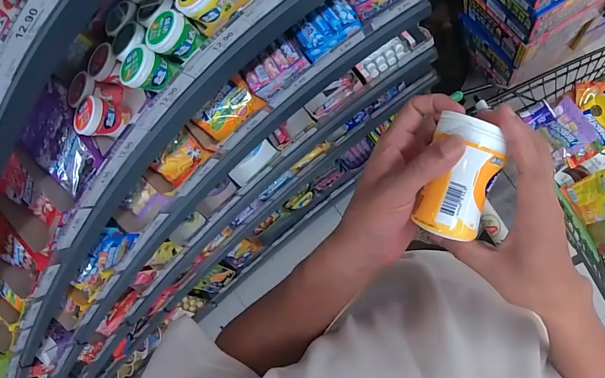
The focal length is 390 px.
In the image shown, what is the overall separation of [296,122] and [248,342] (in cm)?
64.5

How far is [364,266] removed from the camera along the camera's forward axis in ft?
0.97

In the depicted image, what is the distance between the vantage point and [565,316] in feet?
0.78

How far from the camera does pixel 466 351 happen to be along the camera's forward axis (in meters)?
0.25

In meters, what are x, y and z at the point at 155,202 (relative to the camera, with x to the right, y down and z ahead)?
(-0.309, 0.017, 0.761)

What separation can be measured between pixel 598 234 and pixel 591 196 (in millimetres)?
101

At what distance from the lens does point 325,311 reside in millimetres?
328

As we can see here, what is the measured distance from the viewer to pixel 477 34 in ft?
2.93

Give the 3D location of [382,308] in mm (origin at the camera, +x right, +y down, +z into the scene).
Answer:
(76, 115, 351)

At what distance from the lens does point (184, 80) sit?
0.48 meters

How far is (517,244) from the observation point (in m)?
0.23

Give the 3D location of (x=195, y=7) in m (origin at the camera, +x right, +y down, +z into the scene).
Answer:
(-0.140, -0.215, 0.411)

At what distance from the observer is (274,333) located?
33.8cm

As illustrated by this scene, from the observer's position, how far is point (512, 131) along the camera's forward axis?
21.5 centimetres
